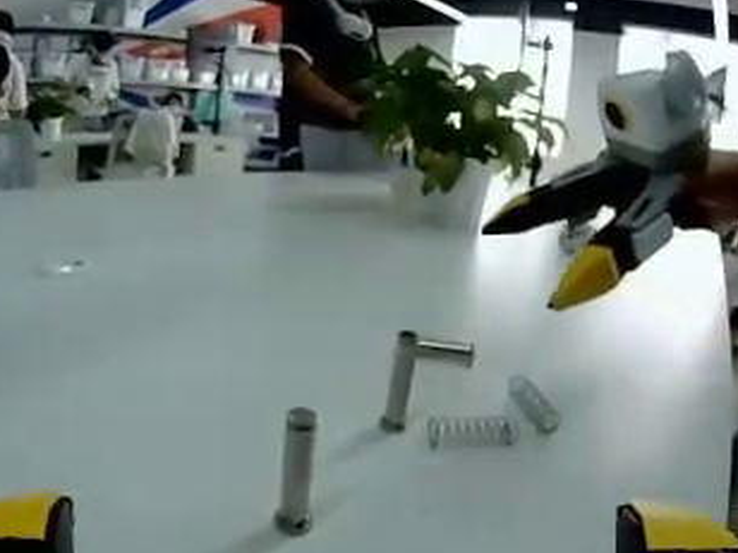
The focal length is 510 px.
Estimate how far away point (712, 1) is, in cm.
329.0
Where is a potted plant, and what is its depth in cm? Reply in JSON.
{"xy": [458, 120], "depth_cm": 82.8}
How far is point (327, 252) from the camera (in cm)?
65.4
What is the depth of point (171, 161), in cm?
282.4
